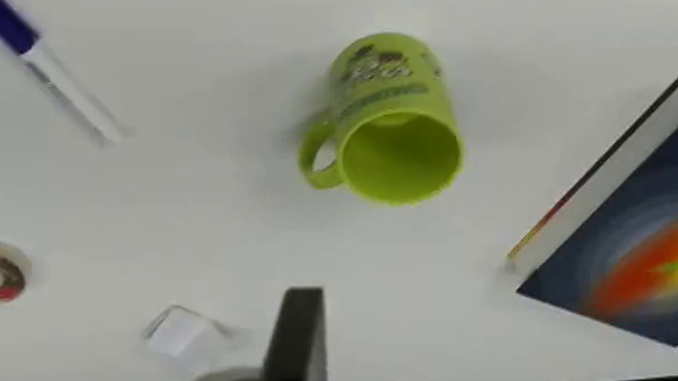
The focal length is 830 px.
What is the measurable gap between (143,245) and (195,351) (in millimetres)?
148

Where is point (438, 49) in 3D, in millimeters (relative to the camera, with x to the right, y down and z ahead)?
(75, -105, 617)

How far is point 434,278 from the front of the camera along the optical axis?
2.624 feet

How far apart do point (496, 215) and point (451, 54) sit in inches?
7.26

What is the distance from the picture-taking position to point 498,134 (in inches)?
26.70

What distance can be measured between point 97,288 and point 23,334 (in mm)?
103

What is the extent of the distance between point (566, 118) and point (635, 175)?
74 mm

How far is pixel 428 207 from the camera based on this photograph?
2.400ft

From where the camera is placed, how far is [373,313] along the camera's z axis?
2.723ft

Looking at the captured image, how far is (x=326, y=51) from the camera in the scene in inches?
24.18

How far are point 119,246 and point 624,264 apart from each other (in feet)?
1.494

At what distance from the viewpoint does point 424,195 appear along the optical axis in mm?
590

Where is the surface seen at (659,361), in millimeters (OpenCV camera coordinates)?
(369, 197, 924)

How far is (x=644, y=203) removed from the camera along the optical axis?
2.264 feet

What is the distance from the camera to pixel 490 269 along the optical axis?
795 millimetres

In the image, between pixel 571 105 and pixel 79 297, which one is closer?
pixel 571 105

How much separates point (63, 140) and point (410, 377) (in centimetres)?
45.8

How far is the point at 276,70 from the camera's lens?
623 millimetres

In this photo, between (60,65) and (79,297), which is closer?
(60,65)

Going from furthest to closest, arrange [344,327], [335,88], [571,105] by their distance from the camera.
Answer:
[344,327] > [571,105] > [335,88]

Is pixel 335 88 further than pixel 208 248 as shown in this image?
No

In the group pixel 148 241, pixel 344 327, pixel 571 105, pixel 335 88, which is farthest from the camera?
pixel 344 327

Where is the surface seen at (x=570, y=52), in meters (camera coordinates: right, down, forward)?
(0.177, -0.105, 0.625)
